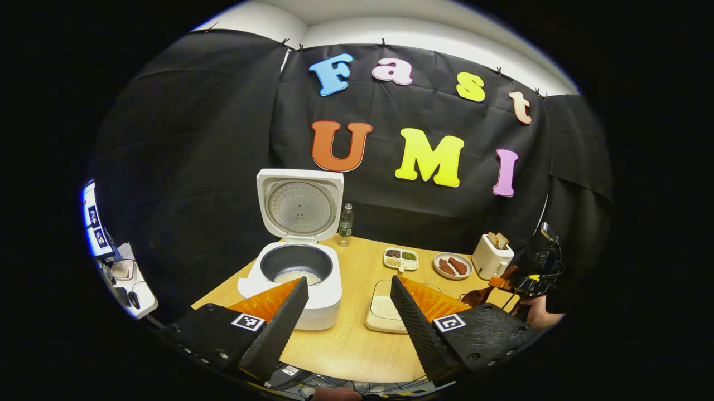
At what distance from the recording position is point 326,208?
17.89 inches

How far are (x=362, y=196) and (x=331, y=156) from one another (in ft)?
0.893

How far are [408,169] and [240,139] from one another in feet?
2.692

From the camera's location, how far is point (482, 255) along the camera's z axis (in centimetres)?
56.5

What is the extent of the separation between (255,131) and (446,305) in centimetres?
97.4

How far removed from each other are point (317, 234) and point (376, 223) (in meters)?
0.433

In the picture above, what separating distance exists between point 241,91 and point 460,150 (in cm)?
111.3

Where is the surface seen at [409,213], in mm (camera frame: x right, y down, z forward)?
(268, 68, 834)

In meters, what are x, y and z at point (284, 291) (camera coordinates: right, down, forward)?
(-0.053, 0.077, 0.110)

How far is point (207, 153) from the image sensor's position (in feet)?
1.812

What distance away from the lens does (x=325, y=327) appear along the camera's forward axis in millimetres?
307

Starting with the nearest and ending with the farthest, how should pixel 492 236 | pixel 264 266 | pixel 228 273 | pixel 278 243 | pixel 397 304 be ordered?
pixel 397 304, pixel 264 266, pixel 278 243, pixel 492 236, pixel 228 273

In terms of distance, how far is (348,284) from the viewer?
51.1cm

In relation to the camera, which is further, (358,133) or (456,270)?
(358,133)

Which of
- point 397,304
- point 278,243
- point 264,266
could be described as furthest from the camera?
point 278,243

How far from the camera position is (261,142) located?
2.561 feet

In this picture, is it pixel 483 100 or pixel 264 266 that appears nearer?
pixel 264 266

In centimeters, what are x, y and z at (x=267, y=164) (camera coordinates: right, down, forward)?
(-46.4, -22.3, 84.8)

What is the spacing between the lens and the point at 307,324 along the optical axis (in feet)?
0.932

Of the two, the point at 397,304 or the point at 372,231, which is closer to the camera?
the point at 397,304

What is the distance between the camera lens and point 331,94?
2.501 ft

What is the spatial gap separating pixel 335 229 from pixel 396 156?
507mm

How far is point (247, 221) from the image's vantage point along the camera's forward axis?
81.4 centimetres
